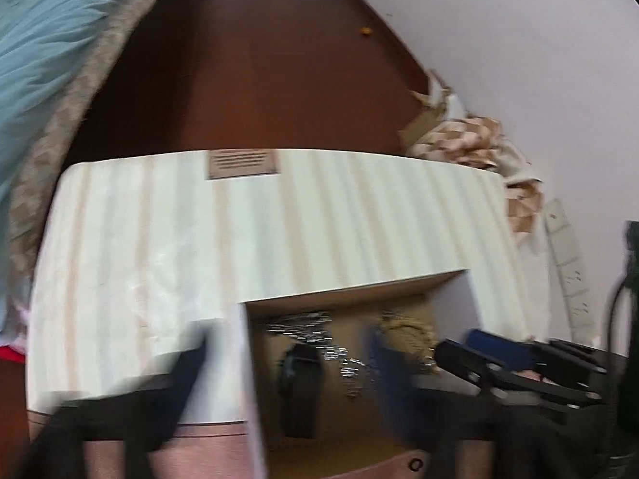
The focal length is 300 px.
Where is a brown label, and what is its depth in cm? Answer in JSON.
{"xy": [227, 162], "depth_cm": 30.0}
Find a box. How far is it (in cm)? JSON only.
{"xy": [351, 439], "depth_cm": 20.9}
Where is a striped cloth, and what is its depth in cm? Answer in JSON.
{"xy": [149, 247], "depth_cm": 25.9}
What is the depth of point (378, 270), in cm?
27.0
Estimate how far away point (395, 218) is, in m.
0.293
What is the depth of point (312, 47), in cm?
114.5
